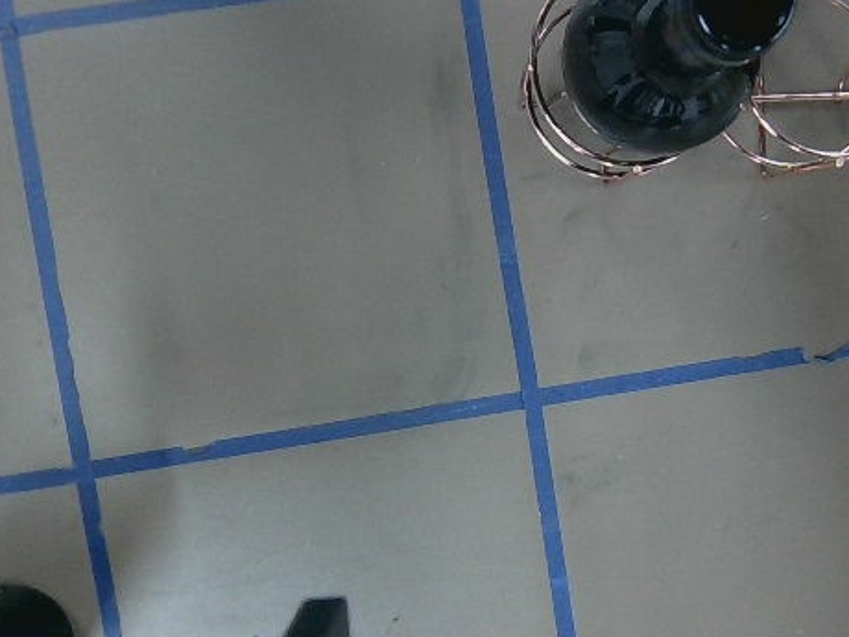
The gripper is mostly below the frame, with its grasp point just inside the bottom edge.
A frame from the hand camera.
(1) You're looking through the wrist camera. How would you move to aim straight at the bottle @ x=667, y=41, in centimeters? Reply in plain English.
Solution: The in-plane displacement between the gripper axis and the bottle @ x=667, y=41 amounts to 2.5 cm to the right and 12.4 cm up.
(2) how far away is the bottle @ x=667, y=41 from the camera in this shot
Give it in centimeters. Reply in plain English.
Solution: Looking through the camera, the bottle @ x=667, y=41 is about 25.0 cm away.
